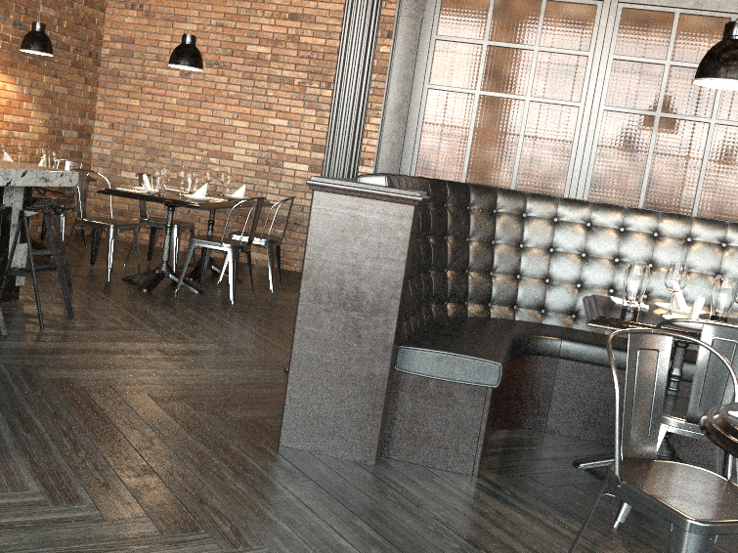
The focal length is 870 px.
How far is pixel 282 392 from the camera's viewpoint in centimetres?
451

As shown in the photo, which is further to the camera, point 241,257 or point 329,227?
point 241,257

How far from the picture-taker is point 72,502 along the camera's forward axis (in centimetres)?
283

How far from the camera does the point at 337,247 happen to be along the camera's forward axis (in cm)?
355

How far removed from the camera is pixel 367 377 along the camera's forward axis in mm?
3578

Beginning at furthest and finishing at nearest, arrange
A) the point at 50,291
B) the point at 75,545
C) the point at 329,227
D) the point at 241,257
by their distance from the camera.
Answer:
the point at 241,257 → the point at 50,291 → the point at 329,227 → the point at 75,545

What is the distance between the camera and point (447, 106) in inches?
215

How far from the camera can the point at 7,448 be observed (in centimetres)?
320

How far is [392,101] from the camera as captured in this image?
5.52 metres

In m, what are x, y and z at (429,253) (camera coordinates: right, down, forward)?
(0.31, -0.12, 4.44)

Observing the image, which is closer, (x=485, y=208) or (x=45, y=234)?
(x=485, y=208)

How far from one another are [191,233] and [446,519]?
552 centimetres

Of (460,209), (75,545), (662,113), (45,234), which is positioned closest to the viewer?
(75,545)

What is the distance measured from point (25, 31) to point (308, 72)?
2766 mm

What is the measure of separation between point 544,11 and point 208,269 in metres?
4.43

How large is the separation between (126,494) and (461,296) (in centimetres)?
229

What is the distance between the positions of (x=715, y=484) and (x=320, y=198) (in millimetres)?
1824

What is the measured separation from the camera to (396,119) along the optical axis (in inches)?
218

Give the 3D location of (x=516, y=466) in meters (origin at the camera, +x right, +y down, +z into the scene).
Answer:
(0.66, 0.85, 3.88)

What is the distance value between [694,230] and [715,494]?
2.61m

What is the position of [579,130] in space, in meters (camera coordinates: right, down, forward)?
(1.27, -0.88, 5.29)

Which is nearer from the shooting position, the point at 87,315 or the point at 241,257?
the point at 87,315

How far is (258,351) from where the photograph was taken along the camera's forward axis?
17.6 ft
